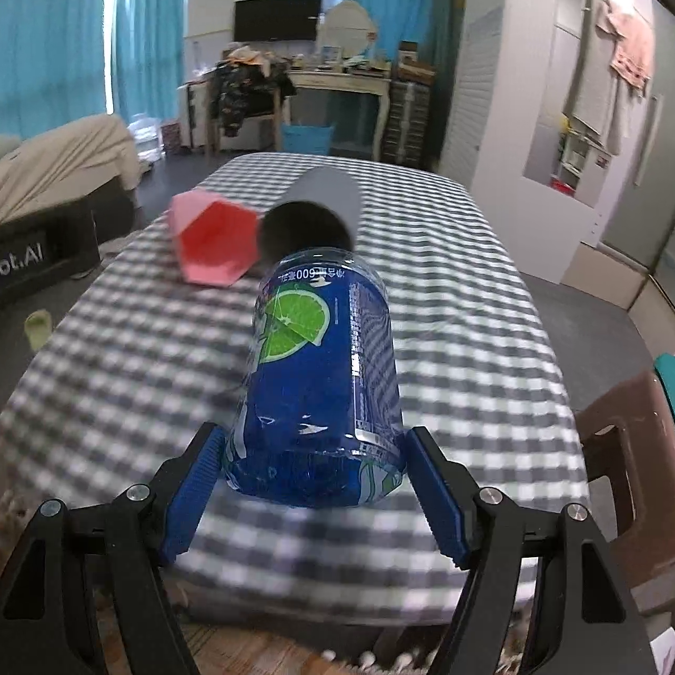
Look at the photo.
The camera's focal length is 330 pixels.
Q1. How much distance separates the camera from the bottle at [316, 436]?
A) 410mm B) 883mm C) 89mm D) 191mm
A1. C

Q2. the bottle at [316, 436], width
A) 55mm B) 88mm
A2. A

